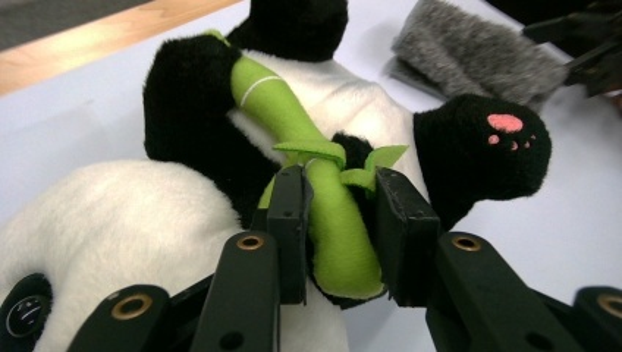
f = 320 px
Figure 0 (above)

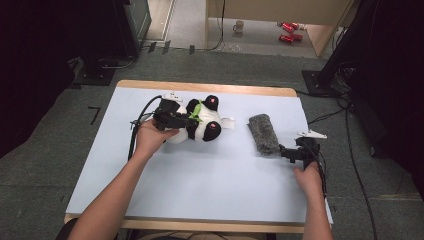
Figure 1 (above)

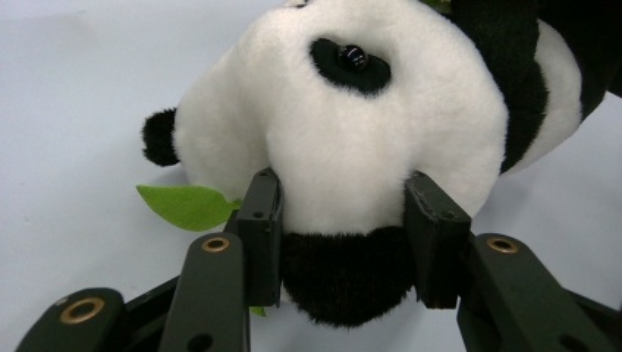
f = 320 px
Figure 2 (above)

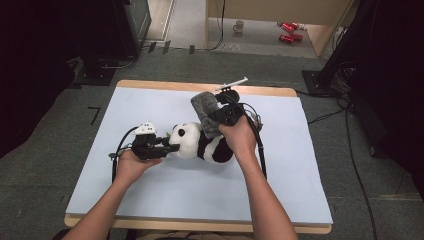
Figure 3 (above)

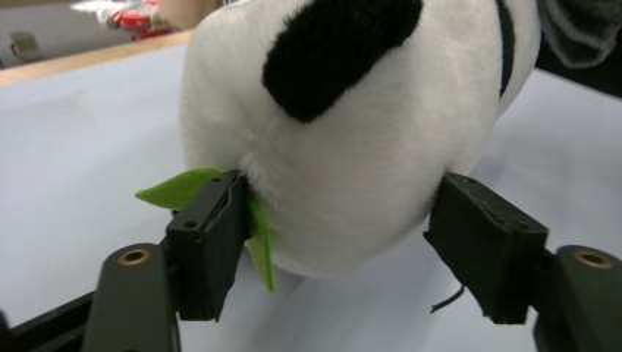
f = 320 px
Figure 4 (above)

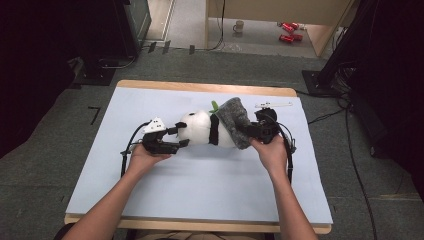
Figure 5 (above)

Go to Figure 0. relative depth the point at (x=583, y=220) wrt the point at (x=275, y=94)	14.3 centimetres
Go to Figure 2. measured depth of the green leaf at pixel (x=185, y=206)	11.6 centimetres
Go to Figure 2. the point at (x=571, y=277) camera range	20.4 centimetres
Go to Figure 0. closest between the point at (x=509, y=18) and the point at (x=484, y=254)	The point at (x=484, y=254)
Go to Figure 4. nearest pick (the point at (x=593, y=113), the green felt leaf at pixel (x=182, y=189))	The green felt leaf at pixel (x=182, y=189)
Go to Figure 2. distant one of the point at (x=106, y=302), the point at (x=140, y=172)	The point at (x=140, y=172)
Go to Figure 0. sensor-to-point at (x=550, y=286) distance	23.1 centimetres
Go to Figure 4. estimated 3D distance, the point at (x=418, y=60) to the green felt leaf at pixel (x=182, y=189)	9.0 centimetres
